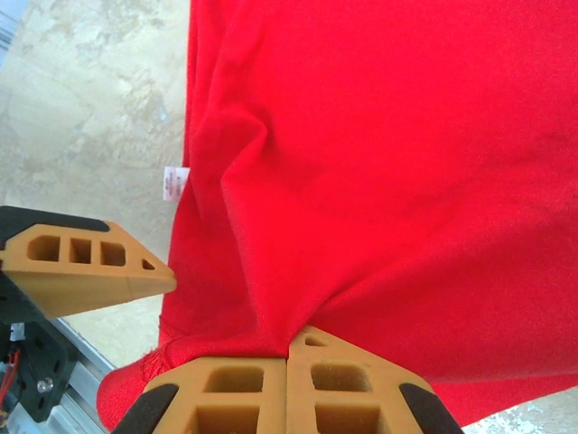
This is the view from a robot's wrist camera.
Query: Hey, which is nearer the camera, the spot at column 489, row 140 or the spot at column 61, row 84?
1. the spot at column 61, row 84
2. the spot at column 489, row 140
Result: 2.
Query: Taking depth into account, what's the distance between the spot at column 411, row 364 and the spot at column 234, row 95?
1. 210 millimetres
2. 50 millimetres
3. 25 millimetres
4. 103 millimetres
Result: 1.
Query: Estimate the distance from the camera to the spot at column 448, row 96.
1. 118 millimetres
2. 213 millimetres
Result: 2.
